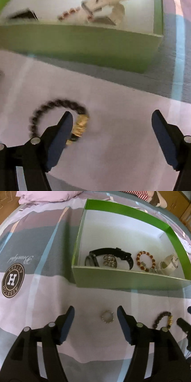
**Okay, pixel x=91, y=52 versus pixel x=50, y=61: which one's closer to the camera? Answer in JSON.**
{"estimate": "pixel x=91, y=52"}

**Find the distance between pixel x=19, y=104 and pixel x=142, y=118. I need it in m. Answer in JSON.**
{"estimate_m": 0.158}

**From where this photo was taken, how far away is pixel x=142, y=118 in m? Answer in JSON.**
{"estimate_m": 0.147}

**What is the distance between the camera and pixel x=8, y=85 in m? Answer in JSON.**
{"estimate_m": 0.179}

